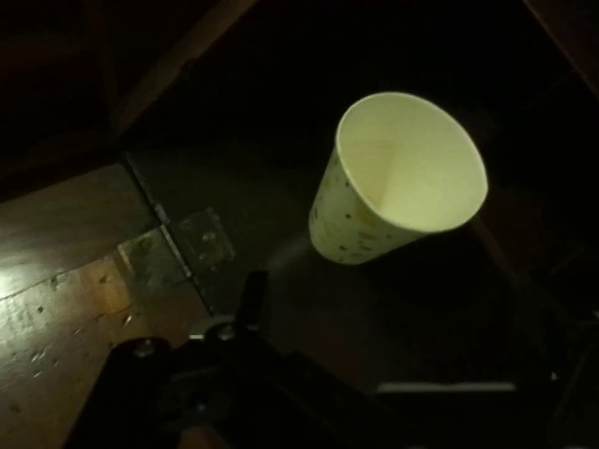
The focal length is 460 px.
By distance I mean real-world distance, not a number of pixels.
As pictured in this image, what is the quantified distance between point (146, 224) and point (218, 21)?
0.140 m

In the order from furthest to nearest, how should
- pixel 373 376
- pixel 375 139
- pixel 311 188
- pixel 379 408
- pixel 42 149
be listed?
pixel 42 149 > pixel 311 188 > pixel 373 376 > pixel 375 139 > pixel 379 408

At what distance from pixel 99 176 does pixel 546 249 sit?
35.6 centimetres

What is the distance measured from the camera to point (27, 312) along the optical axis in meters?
0.278

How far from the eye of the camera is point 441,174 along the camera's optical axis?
10.65 inches

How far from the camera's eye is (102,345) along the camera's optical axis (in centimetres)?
28.1

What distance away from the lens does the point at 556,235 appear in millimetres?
369

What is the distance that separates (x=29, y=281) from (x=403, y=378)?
25.1 cm

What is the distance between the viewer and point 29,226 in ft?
0.978

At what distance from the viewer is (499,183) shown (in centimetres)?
38.9

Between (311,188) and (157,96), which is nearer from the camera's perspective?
(157,96)

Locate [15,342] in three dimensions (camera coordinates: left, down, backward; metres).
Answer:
(0.166, 0.069, -0.272)

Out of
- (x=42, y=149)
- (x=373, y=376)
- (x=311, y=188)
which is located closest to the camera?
(x=373, y=376)

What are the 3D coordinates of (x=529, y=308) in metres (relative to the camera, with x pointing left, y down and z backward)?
(-0.076, 0.028, -0.150)

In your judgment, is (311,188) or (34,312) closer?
(34,312)

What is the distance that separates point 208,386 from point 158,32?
2.917ft

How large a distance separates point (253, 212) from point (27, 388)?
0.175 meters

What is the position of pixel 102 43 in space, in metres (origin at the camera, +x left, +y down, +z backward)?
(0.336, -0.308, -0.791)

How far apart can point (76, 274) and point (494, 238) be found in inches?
12.67

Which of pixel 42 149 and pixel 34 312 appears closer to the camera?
pixel 34 312

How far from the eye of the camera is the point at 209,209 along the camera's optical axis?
0.328 metres

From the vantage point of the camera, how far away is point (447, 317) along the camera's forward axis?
34.4 cm

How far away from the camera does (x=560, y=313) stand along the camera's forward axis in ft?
0.429
